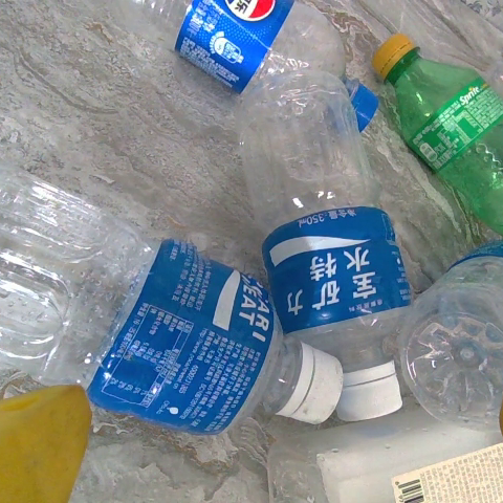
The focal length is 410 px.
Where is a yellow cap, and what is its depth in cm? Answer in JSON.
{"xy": [394, 56], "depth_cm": 28.0}
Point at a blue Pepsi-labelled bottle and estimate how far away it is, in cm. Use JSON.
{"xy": [239, 25], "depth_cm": 19.8}
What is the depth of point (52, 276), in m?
0.123
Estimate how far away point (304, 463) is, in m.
0.159
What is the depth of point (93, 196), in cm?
19.2
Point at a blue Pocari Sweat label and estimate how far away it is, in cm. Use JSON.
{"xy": [172, 341], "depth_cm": 12.9}
